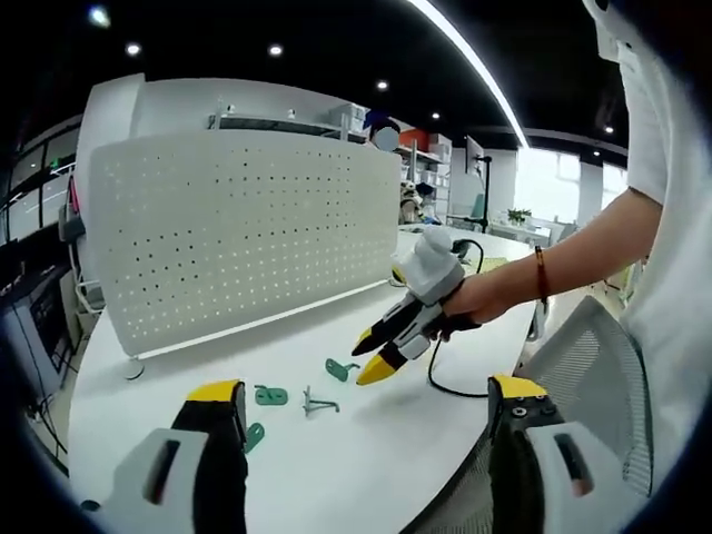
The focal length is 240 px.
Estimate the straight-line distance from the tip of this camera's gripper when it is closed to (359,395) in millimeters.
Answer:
203

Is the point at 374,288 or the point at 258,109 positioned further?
the point at 258,109

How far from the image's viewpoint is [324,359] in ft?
1.175

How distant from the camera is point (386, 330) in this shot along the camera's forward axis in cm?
32.4

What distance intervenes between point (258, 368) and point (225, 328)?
0.426 feet

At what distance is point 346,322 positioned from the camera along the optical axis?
47.8 centimetres

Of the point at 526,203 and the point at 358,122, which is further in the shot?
the point at 526,203

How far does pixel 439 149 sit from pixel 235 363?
17.149ft

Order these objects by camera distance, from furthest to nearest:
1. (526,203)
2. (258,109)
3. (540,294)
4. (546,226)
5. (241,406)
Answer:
(526,203)
(546,226)
(258,109)
(540,294)
(241,406)

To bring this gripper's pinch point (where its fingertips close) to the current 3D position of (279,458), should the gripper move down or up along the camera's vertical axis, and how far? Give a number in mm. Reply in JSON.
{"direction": "down", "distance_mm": 152}

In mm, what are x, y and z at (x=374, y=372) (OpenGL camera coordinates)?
(14, -114, -250)

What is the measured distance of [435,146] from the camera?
4.398 metres

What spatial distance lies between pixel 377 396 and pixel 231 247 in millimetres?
336

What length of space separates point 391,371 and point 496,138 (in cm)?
594.2

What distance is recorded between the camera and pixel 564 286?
200mm

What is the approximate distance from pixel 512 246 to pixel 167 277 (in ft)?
5.759

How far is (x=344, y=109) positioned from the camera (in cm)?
262.9

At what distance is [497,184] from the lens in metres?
4.474

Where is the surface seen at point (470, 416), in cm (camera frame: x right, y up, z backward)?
(14.2, -19.0, -24.3)

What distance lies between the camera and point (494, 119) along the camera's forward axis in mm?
3487

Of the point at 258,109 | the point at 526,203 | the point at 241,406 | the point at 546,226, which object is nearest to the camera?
the point at 241,406

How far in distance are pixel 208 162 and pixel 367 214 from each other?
385 mm

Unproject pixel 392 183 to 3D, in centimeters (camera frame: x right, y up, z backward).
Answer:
(8.1, 24.0, -60.0)

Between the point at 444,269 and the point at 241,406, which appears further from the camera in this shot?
the point at 444,269

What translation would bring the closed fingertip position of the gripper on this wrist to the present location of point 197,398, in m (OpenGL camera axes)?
(-0.067, -0.003, 0.054)

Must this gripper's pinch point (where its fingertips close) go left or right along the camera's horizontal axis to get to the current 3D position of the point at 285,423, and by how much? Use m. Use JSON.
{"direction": "left", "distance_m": 0.091}

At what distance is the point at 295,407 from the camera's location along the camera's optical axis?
259 mm
